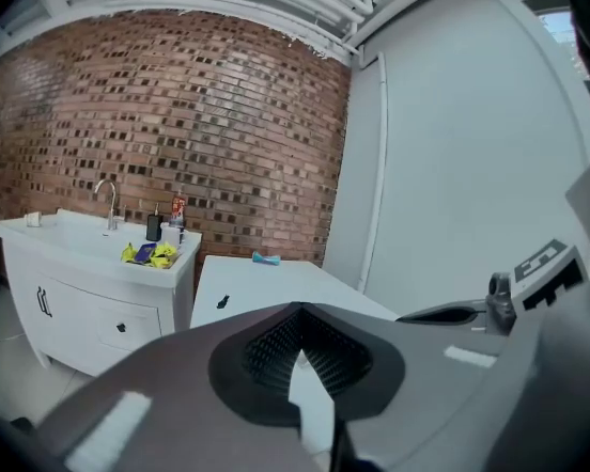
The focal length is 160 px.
In camera coordinates, pixel (354,103) has a depth of 985 mm.
The range offset of pixel (189,148) beyond pixel (407,285) is 104 mm.
For pixel (320,215) versus pixel (223,246), the deeper object is pixel (320,215).
Measured in 3D, the distance from pixel (189,148) to pixel (407,285) is 1293 mm.
Pixel (253,189) has a depth from the camera of 909 mm.
Pixel (332,124) appears at a camera distance of 1026 mm.
